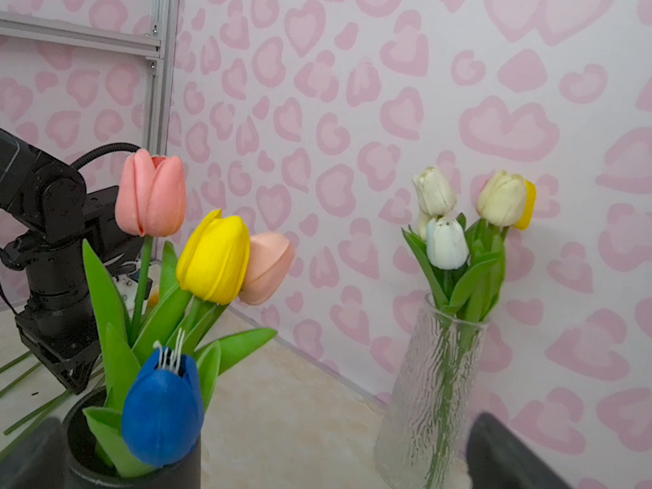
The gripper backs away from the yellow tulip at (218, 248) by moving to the right.
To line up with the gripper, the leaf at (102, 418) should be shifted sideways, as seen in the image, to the right.
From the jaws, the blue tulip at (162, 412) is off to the left as seen in the photo.
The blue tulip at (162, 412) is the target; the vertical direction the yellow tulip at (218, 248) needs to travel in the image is down.
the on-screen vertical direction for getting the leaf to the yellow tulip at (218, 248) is up
